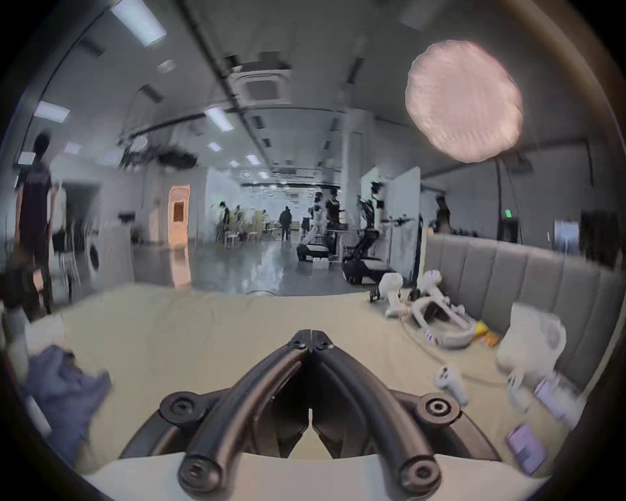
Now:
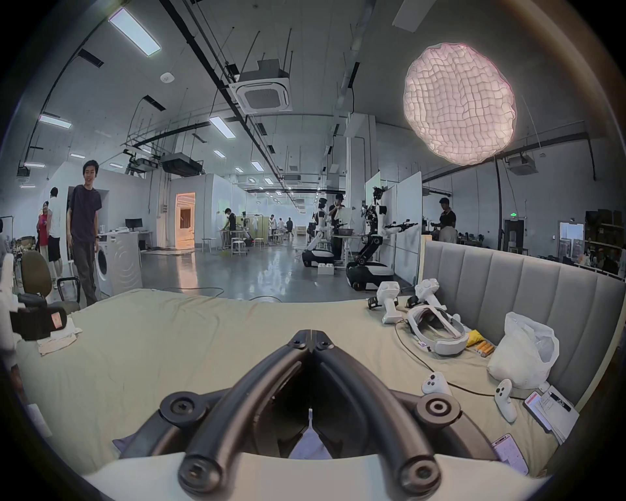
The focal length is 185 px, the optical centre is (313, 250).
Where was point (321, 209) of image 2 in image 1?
[316, 203]
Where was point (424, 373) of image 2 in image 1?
[434, 366]
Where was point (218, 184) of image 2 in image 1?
[212, 177]
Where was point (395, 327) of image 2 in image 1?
[400, 320]
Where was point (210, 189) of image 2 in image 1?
[204, 182]
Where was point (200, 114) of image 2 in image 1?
[197, 106]
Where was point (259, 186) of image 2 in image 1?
[254, 180]
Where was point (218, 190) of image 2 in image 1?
[212, 183]
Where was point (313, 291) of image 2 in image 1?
[308, 285]
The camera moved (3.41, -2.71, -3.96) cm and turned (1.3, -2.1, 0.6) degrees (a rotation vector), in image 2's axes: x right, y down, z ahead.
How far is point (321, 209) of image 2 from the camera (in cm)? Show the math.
Same point in image 1: (316, 203)
Lens distortion: small
With the camera's turn undone = (316, 203) rotated by (-1.3, 2.1, -0.6) degrees = (322, 207)
Shift in y = 207 − 209 = -2 px, too small to triangulate
Depth by eye ≈ 400.4 cm
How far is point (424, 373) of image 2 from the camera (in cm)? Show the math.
Same point in image 1: (434, 366)
Lens distortion: too large to triangulate
Depth by eye ≈ 40.8 cm
